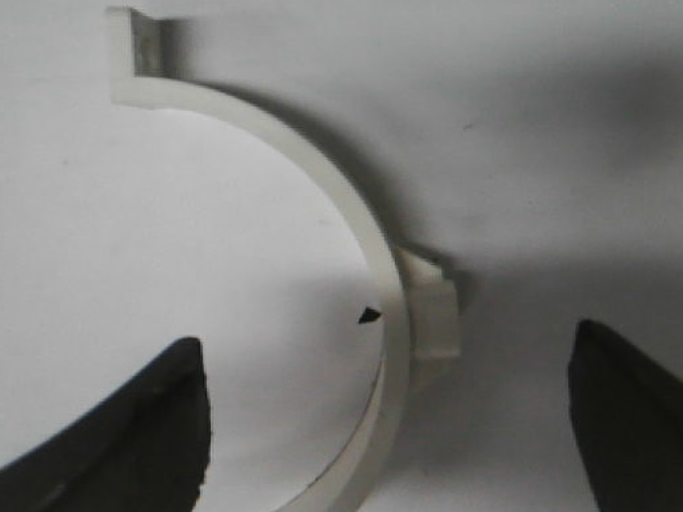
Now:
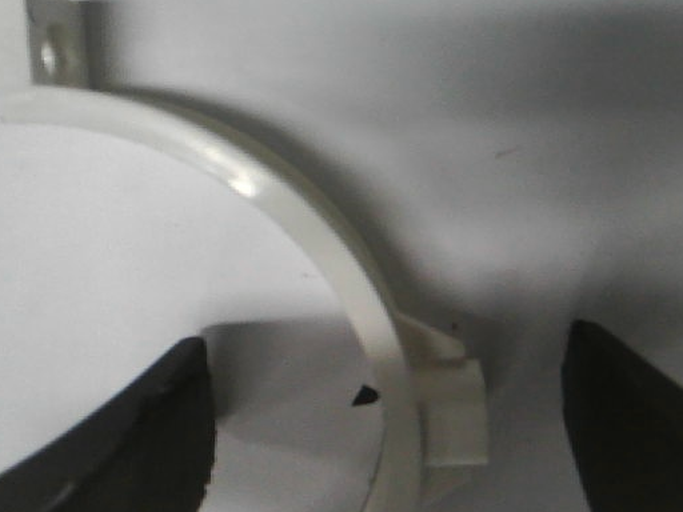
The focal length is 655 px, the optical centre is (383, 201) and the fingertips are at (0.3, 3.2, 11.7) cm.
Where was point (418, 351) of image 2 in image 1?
[410, 274]
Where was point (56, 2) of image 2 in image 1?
[147, 21]
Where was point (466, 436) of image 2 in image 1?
[445, 333]
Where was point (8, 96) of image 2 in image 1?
[117, 84]
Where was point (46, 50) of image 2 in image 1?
[139, 54]
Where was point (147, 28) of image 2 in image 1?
[207, 39]
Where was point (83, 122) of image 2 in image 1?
[169, 102]
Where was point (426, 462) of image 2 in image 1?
[413, 356]
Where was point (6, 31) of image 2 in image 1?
[116, 40]
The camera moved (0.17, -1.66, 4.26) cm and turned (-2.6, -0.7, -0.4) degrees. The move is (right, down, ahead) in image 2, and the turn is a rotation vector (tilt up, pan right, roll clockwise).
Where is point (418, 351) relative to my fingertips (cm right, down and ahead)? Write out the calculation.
Same point in image 1: (410, 274)
Lens distortion: small
Corrected for the turn = (410, 274) rotated by (2.6, 0.7, 0.4) degrees = (417, 244)
Disparity in y = 244 - 351 = -107 px
Pixels from centre = 244 - 201 = 43 px
Depth = (focal length * move down - pixels from centre * move ahead) / disparity = (655 * (-1.66) - 43 * 4.26) / (-107) = (-1087.3 - 183.18) / (-107) = -1270.48 / (-107) = 11.9 cm
Right of the camera = (x - centre x) * depth / focal length = (418 - 383) * 11.9 / 655 = 0.6 cm
Down from the camera = (y - centre y) * depth / focal length = (351 - 201) * 11.9 / 655 = 2.7 cm
Offset = (right, down, depth) - fingertips = (0.6, 2.7, 11.9) - (0.3, 3.2, 11.7) = (0.3, -0.5, 0.2) cm
Between the fingers? yes
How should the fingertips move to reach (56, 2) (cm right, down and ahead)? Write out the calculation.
Same point in image 1: (147, 21)
Lens distortion: small
Corrected for the turn = (147, 21) rotated by (2.6, 0.7, 0.4) degrees = (154, -12)
Disparity in x = 154 - 56 = 98 px
Pixels from centre = 154 - 383 = -229 px
Depth = (focal length * move right - pixels from centre * move ahead) / disparity = (655 * 0.17 - (-229) * 4.26) / 98 = (111.35 - (-975.54)) / 98 = 1086.89 / 98 = 11.1 cm
Right of the camera = (x - centre x) * depth / focal length = (56 - 383) * 11.1 / 655 = -5.5 cm
Down from the camera = (y - centre y) * depth / focal length = (2 - 201) * 11.1 / 655 = -3.4 cm
Offset = (right, down, depth) - fingertips = (-5.5, -3.4, 11.1) - (0.3, 3.2, 11.7) = (-5.8, -6.6, -0.6) cm
Between the fingers? no
